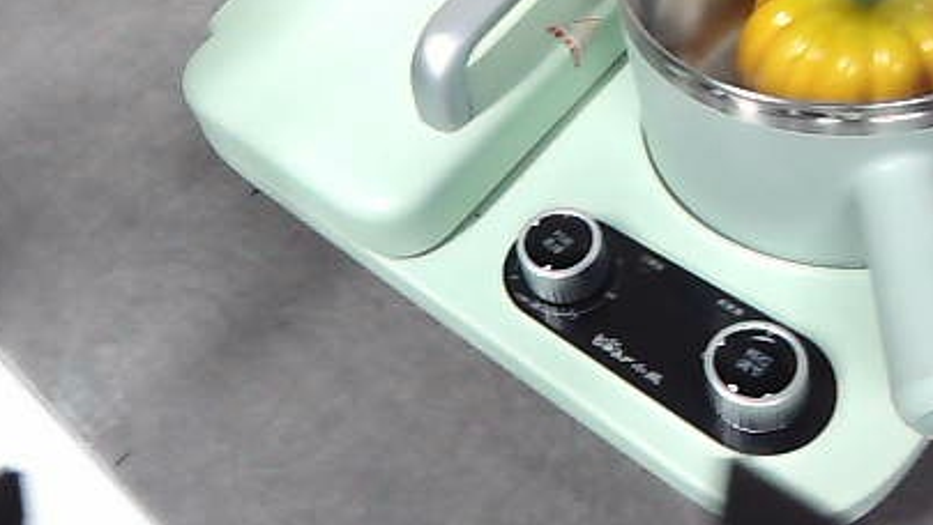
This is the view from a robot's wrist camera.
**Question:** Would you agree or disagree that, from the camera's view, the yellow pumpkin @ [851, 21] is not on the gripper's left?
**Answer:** agree

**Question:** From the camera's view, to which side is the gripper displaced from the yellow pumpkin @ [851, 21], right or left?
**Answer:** left

